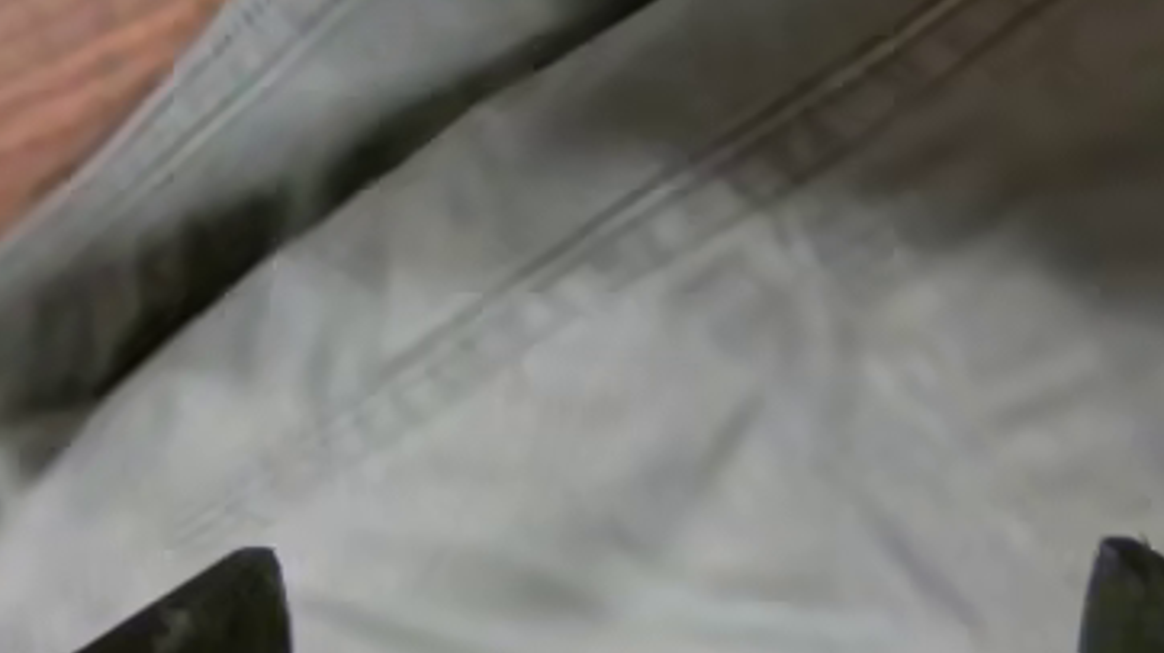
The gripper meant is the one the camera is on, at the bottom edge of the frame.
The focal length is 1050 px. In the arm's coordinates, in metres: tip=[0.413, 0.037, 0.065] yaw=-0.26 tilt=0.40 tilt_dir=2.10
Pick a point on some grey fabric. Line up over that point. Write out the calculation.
Grey fabric: at (869, 297)
Where the gripper would land: (808, 414)
Error right in the picture ~ 0.008 m
Error up in the picture ~ 0.019 m
Picture right, in the arm's axes = (cos(yaw), sin(yaw)) = (cos(-0.26), sin(-0.26)) = (0.966, -0.257)
Picture up, in the arm's axes = (-sin(yaw), cos(yaw)) = (0.257, 0.966)
Move = error right * picture right + error up * picture up = 0.008 * (0.966, -0.257) + 0.019 * (0.257, 0.966) = (0.013, 0.016) m
Goal = tip + move = (0.413, 0.037) + (0.013, 0.016) = (0.426, 0.053) m
Distance to move = sqrt(0.013**2 + 0.016**2) = 0.021 m
Lined up before the move (within 0.02 m)? 0.021 >= 0.02, so no
